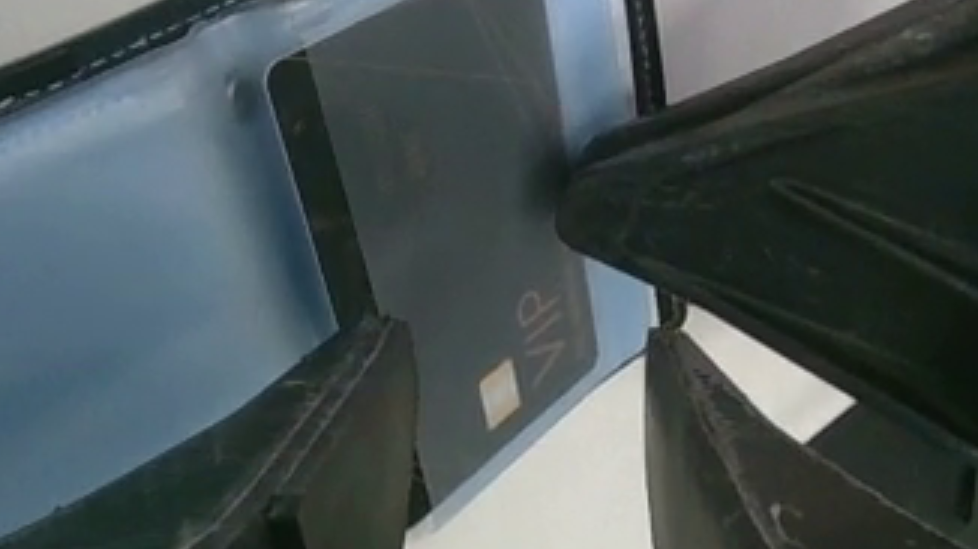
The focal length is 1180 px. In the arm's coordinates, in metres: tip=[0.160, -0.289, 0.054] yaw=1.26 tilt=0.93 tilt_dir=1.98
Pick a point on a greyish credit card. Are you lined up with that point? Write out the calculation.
Greyish credit card: at (421, 133)
Spot straight below the gripper: (343, 259)
Error right in the picture ≈ 0.016 m
Error up in the picture ≈ 0.017 m
Picture right, in the arm's axes = (cos(yaw), sin(yaw)) = (cos(1.26), sin(1.26)) = (0.306, 0.952)
Picture up, in the arm's axes = (-sin(yaw), cos(yaw)) = (-0.952, 0.306)
Move = error right · picture right + error up · picture up = 0.016 · (0.306, 0.952) + 0.017 · (-0.952, 0.306) = (-0.011, 0.020) m
Goal = tip + move = (0.160, -0.289) + (-0.011, 0.020) = (0.149, -0.269) m
Distance to move = √((-0.011)² + 0.020²) = 0.023 m
Lined up (within 0.02 m)? 0.023 ≥ 0.02, so no
